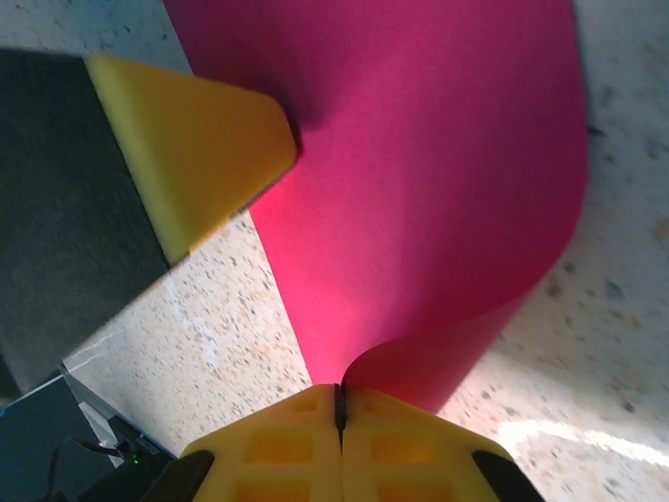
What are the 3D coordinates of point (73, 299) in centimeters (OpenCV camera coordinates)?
(-4.3, 0.7, 6.7)

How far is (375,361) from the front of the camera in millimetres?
88

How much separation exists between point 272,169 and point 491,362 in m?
0.07

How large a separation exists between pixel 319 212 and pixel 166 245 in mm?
49

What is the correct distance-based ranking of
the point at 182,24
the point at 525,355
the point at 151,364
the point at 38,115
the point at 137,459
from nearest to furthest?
the point at 38,115
the point at 525,355
the point at 182,24
the point at 151,364
the point at 137,459

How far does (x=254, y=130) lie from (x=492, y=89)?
1.85 inches

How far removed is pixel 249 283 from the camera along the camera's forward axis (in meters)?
0.15

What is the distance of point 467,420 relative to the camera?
10.9 centimetres

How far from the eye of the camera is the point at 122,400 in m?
0.40

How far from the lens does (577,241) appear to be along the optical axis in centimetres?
7.3

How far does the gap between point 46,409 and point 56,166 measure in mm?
682

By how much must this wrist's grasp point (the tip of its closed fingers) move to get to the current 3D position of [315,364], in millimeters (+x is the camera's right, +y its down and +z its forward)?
(-9, 4, 52)

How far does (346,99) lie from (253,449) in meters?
0.07

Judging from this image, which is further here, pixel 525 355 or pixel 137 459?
pixel 137 459

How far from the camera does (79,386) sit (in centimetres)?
54.8

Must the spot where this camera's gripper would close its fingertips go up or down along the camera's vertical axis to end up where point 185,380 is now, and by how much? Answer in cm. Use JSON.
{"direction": "down", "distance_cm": 4.1}

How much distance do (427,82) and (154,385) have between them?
0.30 m

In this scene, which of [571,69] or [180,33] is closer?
[571,69]

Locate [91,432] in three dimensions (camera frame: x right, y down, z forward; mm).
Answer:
(-374, 271, 619)

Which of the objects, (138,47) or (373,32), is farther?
(138,47)

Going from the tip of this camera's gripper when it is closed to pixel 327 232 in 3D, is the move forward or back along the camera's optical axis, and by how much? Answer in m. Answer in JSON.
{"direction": "forward", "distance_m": 0.019}

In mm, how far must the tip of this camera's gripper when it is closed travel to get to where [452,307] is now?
34

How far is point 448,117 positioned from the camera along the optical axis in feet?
0.26

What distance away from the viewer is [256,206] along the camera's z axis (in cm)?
12.7

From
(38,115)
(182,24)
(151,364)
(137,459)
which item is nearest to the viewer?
(38,115)

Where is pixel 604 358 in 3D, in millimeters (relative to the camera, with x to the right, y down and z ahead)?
(52, 20, 78)

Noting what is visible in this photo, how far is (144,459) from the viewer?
388 mm
